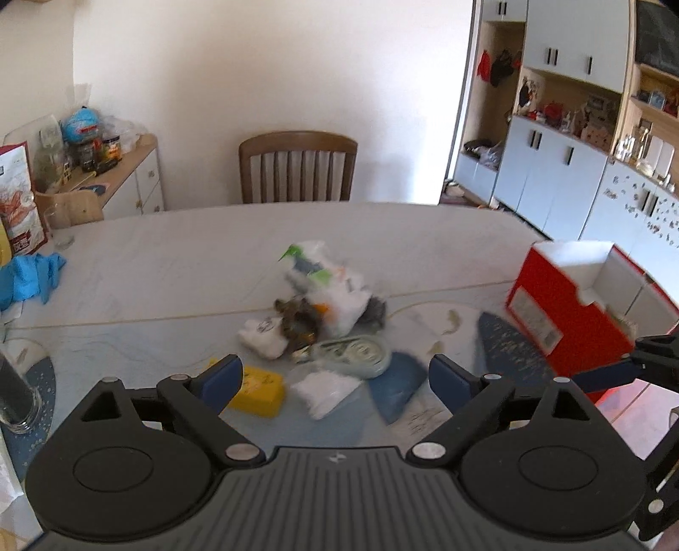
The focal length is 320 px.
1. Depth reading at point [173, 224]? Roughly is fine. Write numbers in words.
Twenty-one inches
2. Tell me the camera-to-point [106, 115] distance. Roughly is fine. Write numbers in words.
Thirty-three inches
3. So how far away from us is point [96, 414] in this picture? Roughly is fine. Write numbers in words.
Three inches
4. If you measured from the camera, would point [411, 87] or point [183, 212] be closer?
Point [183, 212]
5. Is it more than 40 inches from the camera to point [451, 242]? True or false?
False
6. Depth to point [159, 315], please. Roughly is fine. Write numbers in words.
Fourteen inches
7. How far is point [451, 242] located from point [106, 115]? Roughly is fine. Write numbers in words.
Forty-nine inches
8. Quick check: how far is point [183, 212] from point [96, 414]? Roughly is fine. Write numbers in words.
Twenty-three inches
